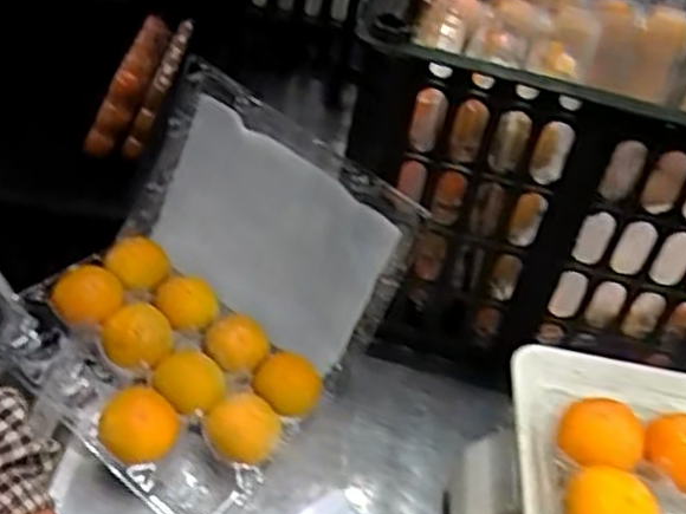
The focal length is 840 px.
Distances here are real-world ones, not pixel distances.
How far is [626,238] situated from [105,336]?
0.39 metres

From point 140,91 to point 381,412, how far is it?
657mm

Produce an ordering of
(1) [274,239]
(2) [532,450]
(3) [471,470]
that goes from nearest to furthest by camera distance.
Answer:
1. (2) [532,450]
2. (3) [471,470]
3. (1) [274,239]

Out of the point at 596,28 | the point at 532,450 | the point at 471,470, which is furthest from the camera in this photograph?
the point at 596,28

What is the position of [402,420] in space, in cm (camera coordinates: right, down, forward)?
(4.8, 13.1, 67.6)

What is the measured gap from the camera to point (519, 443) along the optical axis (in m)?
0.51

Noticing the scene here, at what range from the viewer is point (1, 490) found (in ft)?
1.31

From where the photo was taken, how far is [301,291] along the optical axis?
0.64 m

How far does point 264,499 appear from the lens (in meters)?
0.60

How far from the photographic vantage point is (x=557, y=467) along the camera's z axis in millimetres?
496

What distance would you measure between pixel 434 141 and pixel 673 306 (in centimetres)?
22.5

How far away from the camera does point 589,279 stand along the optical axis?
2.107ft

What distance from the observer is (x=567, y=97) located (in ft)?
1.75

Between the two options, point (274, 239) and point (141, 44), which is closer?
point (274, 239)

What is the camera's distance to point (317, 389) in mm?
639

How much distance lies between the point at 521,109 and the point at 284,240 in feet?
0.65

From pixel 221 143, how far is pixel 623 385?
13.43 inches

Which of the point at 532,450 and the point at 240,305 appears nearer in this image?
the point at 532,450

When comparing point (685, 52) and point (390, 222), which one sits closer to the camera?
point (390, 222)

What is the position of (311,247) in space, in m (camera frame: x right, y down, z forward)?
(-0.023, -0.007, 0.620)

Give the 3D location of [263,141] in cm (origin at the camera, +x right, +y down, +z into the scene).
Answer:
(-6.0, -8.7, 62.3)

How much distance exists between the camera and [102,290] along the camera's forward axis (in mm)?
633

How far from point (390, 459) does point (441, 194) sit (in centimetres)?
20.8
